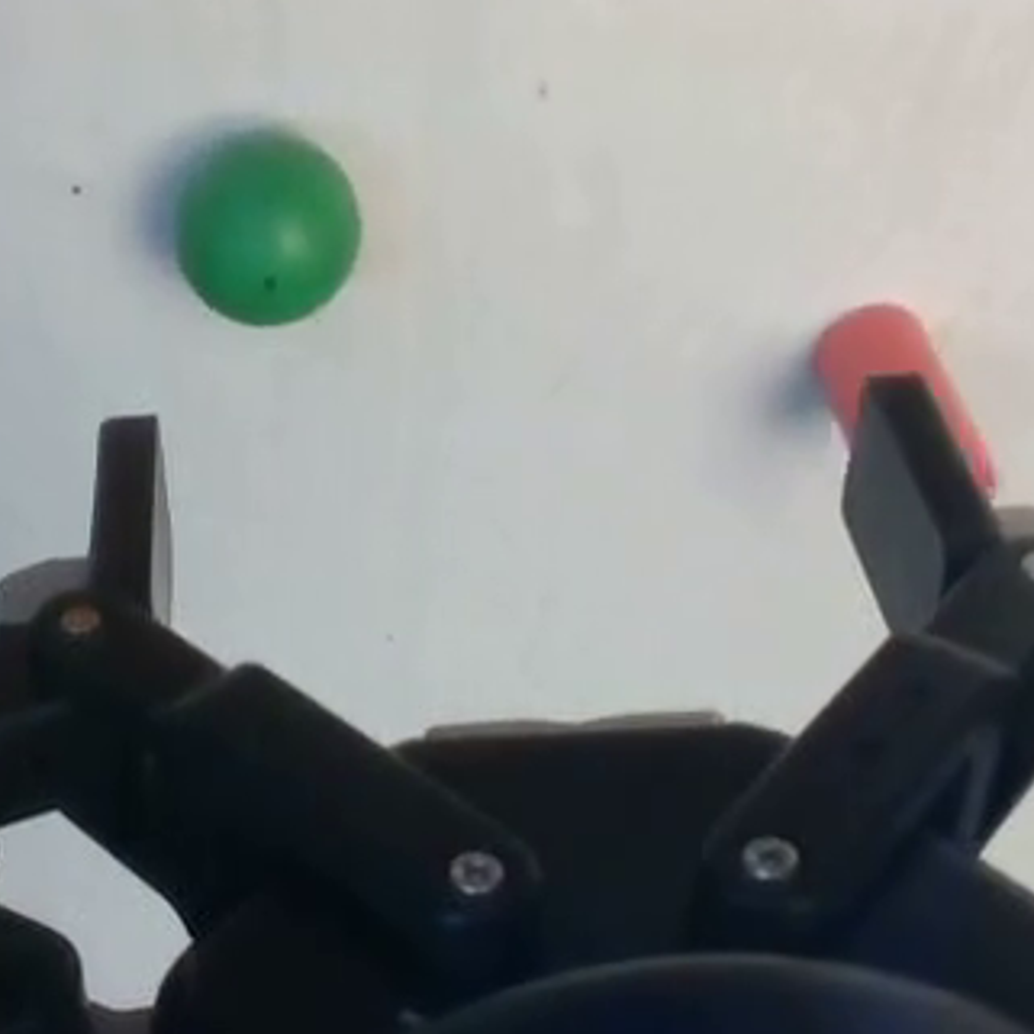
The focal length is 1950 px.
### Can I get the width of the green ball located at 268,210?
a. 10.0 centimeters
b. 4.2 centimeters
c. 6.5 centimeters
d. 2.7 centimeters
b

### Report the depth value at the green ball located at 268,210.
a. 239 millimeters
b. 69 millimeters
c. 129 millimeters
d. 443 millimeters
d

